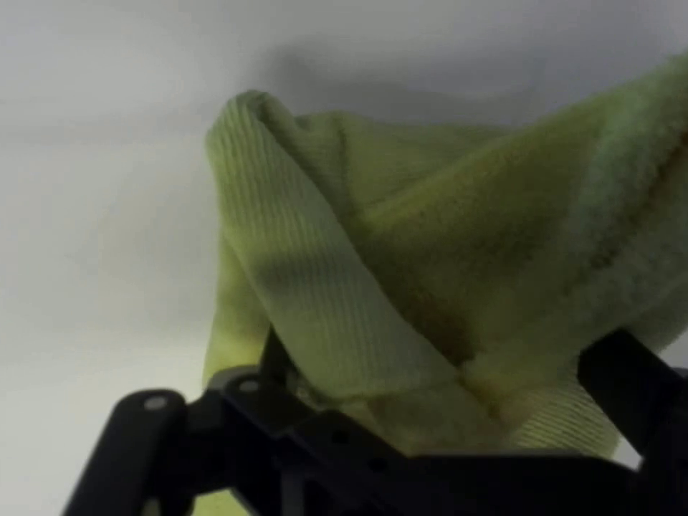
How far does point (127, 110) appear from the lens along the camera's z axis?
16.9 cm

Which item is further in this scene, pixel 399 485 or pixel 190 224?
pixel 190 224

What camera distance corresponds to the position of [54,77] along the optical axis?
0.168m

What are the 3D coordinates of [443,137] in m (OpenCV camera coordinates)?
(0.029, -0.035, 0.154)

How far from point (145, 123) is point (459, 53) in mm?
101

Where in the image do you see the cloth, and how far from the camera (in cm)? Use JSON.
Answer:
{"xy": [339, 315], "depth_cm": 13.0}

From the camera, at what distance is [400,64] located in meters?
0.161

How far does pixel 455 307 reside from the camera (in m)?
0.152

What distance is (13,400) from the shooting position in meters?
0.192

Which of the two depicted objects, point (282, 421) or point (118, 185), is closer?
point (282, 421)

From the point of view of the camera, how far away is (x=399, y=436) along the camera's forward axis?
5.36 inches

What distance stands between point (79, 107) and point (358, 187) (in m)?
0.096

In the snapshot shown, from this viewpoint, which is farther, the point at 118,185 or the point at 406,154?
the point at 118,185

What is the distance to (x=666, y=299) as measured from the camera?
0.466 ft

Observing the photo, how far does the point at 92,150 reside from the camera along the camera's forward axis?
172mm

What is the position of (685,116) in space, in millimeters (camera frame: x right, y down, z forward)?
(77, -32, 120)

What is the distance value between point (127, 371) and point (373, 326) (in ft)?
0.342
